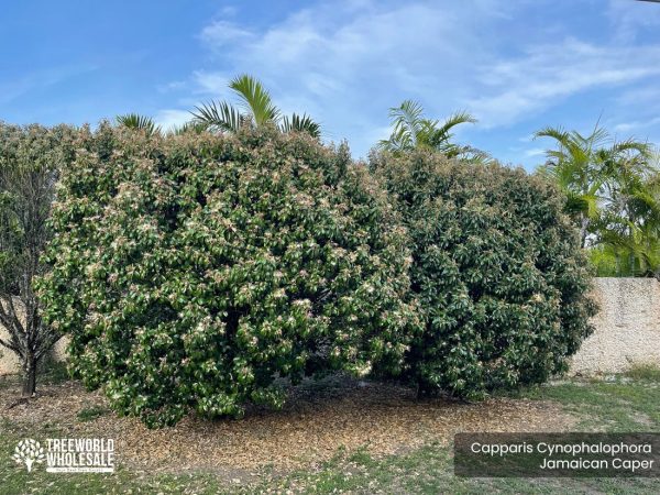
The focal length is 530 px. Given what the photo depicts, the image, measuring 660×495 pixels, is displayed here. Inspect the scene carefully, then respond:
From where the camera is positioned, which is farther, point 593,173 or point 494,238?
point 593,173

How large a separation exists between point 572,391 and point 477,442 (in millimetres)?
3611

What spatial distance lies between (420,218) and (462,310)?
3.78 feet

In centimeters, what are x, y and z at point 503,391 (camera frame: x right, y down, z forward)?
(259, 215, 799)

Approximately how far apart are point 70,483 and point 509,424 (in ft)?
16.3

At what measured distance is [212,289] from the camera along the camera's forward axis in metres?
4.92

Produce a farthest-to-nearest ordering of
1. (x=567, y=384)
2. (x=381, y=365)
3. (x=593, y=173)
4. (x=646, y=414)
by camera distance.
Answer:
(x=593, y=173)
(x=567, y=384)
(x=646, y=414)
(x=381, y=365)

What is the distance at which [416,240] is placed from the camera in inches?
242

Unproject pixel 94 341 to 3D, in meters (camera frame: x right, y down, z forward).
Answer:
(-2.35, 0.94, 5.32)

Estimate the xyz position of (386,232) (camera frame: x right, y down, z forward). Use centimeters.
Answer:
(60, -16, 565)

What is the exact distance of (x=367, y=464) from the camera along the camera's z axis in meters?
5.21

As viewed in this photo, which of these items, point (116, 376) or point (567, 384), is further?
point (567, 384)

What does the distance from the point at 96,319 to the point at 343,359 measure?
241 cm

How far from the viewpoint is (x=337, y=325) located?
5.35m

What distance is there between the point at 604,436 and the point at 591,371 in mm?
4031

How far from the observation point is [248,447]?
570cm

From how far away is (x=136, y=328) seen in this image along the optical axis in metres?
5.04

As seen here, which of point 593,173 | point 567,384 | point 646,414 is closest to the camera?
point 646,414

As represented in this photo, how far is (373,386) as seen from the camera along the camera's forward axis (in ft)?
27.6

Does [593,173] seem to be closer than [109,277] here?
No

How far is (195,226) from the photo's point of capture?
496cm

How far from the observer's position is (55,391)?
7902 millimetres

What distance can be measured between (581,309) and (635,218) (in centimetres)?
552
